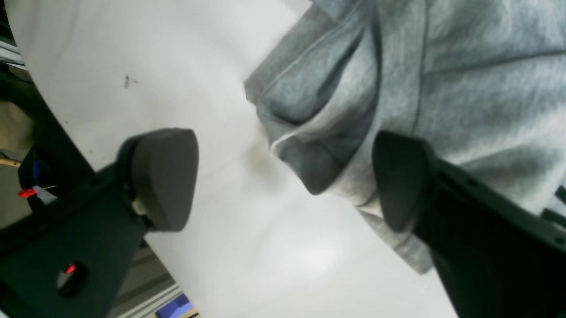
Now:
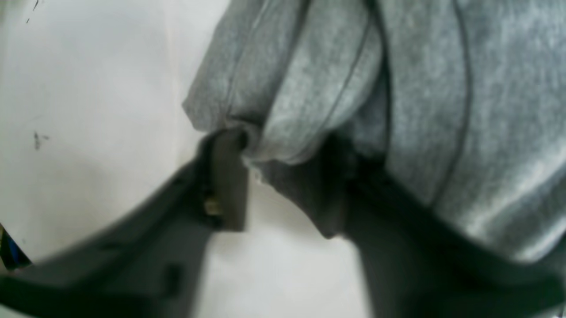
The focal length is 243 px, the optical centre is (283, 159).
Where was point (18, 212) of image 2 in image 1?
[94, 129]
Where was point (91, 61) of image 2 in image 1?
[183, 36]
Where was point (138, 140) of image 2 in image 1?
[201, 100]
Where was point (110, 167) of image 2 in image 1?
[175, 114]
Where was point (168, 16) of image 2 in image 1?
[248, 20]
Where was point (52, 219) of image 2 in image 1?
[119, 141]
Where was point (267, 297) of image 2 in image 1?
[263, 234]
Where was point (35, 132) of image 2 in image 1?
[127, 75]
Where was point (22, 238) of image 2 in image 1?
[91, 149]
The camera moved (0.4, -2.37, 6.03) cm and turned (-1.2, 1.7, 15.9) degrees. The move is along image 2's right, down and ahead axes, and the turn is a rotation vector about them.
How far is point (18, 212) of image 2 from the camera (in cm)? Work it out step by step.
Match in image 1: (94, 129)
Lens distortion: too large to triangulate
Depth: about 19.8 cm
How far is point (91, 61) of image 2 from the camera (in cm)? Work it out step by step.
Match in image 1: (183, 36)
Lens distortion: small
Corrected for the turn = (183, 36) rotated by (1.2, -1.7, -15.9) degrees = (142, 62)
Parallax in x = 142 - 91 = 51 px
Pixels from centre = 142 - 283 = -141 px
Depth = (focal length * move right - pixels from centre * move ahead) / parallax = (243 * 0.4 - (-141) * 6.03) / 51 = (97.2 - (-850.23)) / 51 = 947.43 / 51 = 18.6 cm
